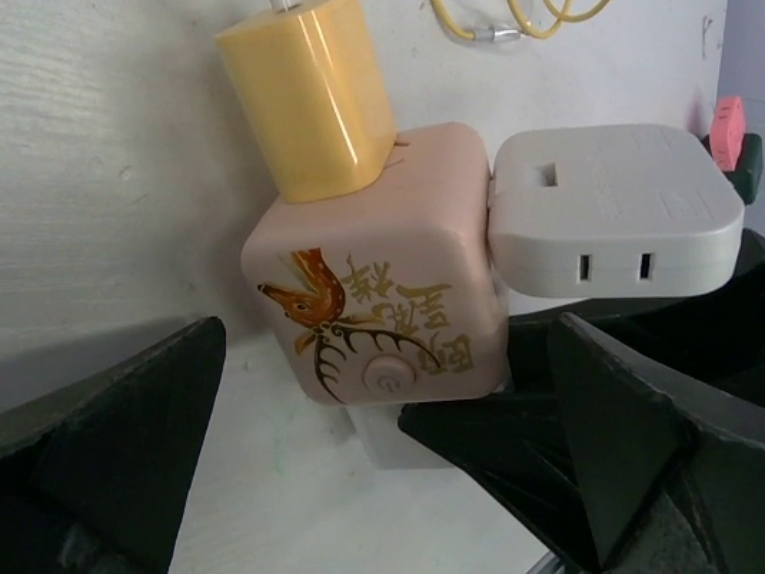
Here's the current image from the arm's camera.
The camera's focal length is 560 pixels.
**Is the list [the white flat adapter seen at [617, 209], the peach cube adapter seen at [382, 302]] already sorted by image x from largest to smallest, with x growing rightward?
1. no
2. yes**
2

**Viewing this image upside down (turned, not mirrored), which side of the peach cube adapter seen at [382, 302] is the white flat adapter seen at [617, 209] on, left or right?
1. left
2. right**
1

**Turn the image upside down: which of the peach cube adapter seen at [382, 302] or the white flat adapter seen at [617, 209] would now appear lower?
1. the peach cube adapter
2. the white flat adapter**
2

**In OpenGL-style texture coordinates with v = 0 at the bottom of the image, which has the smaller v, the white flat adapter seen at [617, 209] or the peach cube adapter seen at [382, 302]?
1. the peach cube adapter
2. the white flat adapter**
1

